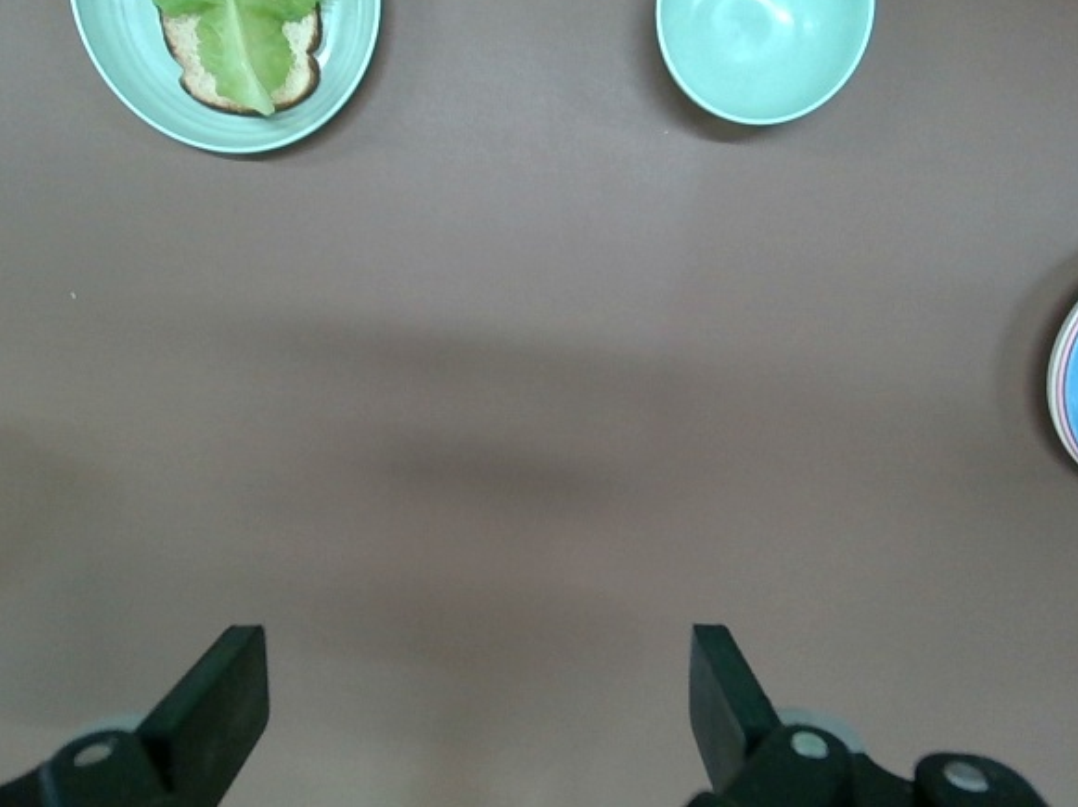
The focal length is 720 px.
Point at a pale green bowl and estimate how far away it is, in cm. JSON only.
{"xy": [765, 0], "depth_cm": 46.9}
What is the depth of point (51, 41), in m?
0.48
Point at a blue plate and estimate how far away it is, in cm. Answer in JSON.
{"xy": [117, 19], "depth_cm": 46.5}
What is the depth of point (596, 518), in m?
0.56
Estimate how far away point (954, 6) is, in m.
0.48
